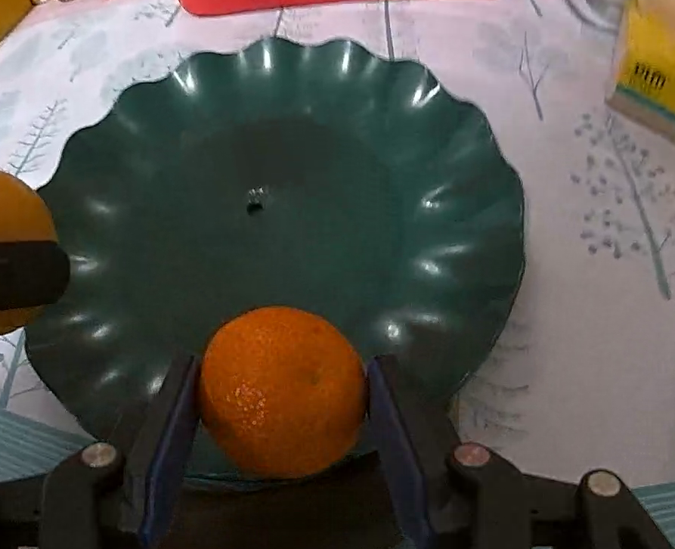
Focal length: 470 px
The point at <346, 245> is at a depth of 20.6 centimeters.
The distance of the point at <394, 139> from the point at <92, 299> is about 17.0 centimeters.
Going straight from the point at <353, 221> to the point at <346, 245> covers 1.3 centimeters.
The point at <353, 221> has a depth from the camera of 21.2 centimeters.
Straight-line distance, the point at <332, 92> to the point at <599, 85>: 19.0 centimeters.
